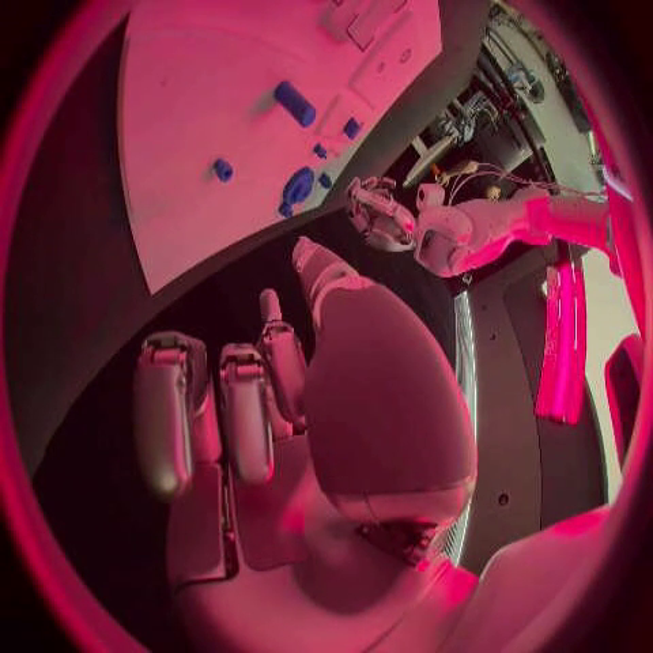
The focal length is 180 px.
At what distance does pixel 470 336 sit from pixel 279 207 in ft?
7.265

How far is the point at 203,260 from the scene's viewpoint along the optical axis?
21.9 cm

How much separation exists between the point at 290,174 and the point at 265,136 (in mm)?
100

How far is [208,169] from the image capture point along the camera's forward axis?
115 mm

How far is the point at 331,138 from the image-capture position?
213 millimetres

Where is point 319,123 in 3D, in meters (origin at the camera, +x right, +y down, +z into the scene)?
(-0.003, -0.203, 0.175)

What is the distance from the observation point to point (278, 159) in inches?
7.24

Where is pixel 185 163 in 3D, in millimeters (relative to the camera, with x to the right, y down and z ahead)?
(-101, -97, 93)

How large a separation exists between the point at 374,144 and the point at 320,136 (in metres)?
0.223

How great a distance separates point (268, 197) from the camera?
0.778 feet

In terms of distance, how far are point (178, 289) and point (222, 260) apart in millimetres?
81

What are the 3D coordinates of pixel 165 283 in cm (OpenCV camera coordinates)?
(-19.9, -4.3, 18.0)

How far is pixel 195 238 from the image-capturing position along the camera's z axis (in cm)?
17.2

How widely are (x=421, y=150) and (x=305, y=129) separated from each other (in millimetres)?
1548

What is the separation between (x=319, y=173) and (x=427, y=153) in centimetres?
141.2

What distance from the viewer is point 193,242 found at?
175 mm

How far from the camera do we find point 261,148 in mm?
148

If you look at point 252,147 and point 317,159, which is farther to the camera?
point 317,159

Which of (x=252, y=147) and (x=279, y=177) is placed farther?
(x=279, y=177)

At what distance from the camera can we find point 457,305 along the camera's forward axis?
2025mm
